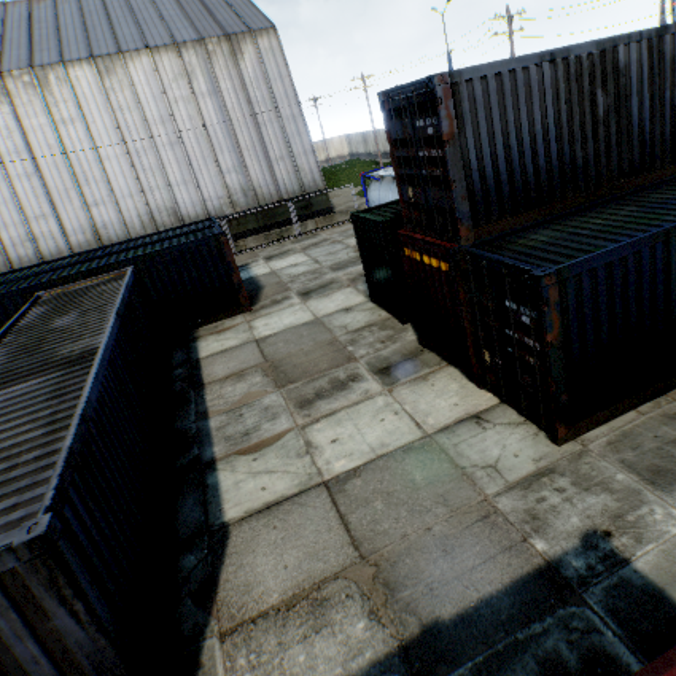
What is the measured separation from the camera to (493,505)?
7428mm

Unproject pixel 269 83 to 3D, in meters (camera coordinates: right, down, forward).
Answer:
(-3.87, -14.99, 29.82)

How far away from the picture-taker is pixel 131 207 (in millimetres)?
29072

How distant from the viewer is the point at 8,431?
7.10 m

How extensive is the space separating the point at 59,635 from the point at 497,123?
9260 mm

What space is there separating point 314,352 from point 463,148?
7169 millimetres

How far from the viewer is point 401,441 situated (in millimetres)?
9444

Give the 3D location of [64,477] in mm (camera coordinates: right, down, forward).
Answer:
(-2689, 1382, 5487)

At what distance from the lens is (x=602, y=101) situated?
30.3 feet

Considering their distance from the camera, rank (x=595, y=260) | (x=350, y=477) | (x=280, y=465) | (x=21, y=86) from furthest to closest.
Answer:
(x=21, y=86) → (x=280, y=465) → (x=350, y=477) → (x=595, y=260)

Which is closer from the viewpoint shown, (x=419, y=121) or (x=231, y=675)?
(x=231, y=675)

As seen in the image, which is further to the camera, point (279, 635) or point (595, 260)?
point (595, 260)

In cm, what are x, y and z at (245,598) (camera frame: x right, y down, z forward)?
(-120, 352, 726)

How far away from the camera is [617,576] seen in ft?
19.3

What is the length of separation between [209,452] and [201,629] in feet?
13.9

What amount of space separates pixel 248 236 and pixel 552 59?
23.8 meters

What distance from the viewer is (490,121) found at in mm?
8756

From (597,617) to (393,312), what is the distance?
10.1m

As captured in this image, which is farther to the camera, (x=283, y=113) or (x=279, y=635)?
(x=283, y=113)

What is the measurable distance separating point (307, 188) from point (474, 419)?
24.5m

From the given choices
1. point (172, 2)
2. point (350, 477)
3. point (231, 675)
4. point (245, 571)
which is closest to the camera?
point (231, 675)

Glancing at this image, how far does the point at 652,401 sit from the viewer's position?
332 inches

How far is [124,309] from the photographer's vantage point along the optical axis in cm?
1207
